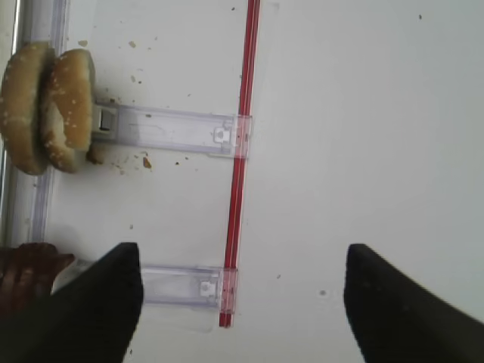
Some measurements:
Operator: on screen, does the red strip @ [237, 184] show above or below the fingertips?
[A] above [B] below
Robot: A
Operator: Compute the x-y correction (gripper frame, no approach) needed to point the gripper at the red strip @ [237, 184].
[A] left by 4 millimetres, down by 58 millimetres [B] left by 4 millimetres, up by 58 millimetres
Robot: A
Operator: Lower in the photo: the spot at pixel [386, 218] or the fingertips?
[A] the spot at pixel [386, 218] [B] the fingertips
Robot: B
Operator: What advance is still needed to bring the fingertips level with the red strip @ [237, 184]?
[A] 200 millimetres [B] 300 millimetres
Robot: A
